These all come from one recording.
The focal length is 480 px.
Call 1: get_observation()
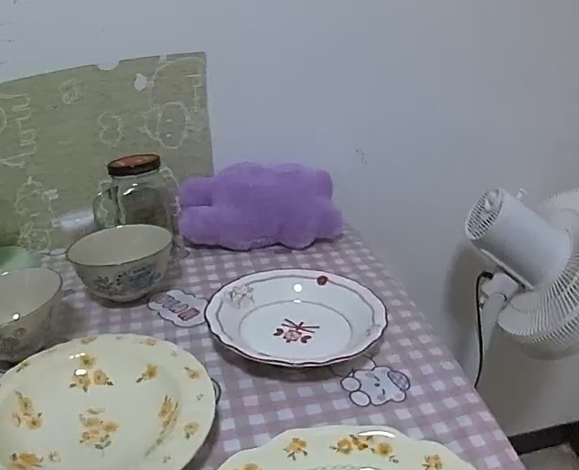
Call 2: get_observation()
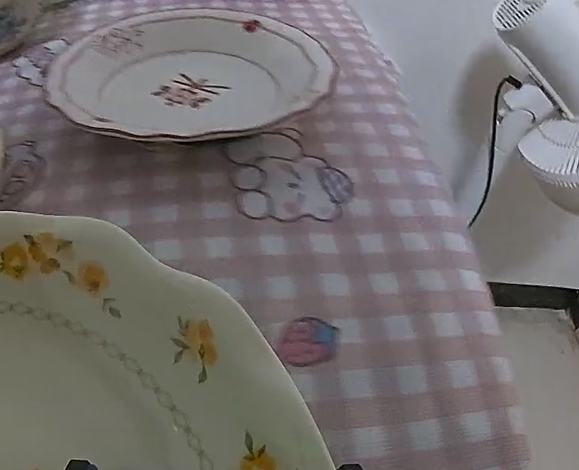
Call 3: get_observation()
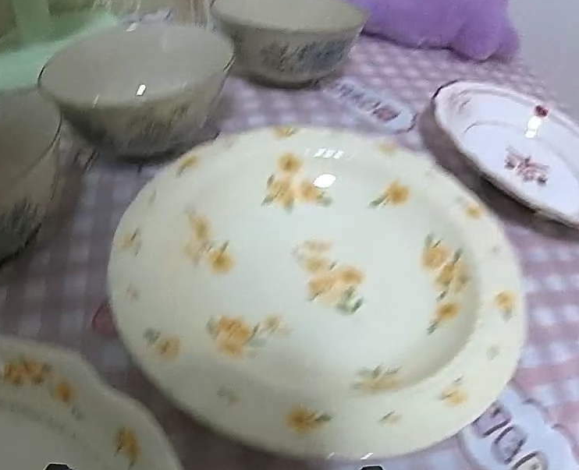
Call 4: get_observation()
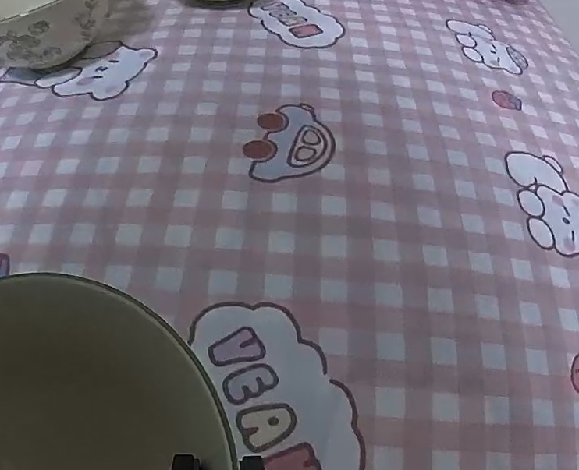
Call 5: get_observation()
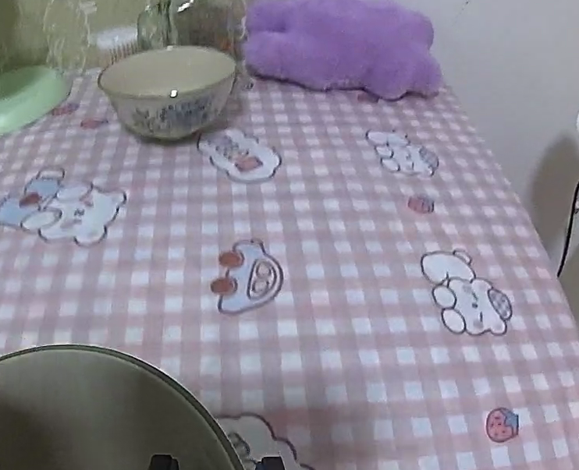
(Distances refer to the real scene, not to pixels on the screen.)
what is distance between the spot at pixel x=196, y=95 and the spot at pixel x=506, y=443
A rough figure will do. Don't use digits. Thirty-four centimetres.
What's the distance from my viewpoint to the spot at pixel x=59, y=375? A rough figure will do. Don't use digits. Eleven centimetres.
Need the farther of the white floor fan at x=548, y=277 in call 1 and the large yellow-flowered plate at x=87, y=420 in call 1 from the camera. The white floor fan.
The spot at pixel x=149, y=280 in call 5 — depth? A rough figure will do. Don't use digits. Thirty-two centimetres.
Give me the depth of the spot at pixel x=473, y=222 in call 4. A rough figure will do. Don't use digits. Twenty-four centimetres.
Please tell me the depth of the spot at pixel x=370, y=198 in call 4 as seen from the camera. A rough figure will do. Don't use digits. Twenty-four centimetres.
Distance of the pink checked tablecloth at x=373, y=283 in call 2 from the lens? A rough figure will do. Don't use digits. Twenty-two centimetres.
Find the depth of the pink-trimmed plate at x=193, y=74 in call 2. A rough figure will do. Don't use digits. Thirty-two centimetres.
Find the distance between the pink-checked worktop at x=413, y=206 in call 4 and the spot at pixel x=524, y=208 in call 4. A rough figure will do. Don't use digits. Seven centimetres.
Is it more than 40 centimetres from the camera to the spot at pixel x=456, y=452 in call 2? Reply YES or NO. NO.
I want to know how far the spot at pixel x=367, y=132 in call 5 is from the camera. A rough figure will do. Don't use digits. Forty-eight centimetres.
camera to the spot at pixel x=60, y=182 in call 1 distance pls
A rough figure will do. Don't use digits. Sixty-nine centimetres.
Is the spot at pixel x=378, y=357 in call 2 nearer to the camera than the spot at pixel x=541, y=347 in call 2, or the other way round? The spot at pixel x=378, y=357 in call 2.
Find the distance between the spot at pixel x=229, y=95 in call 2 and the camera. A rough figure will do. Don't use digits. Thirty centimetres.
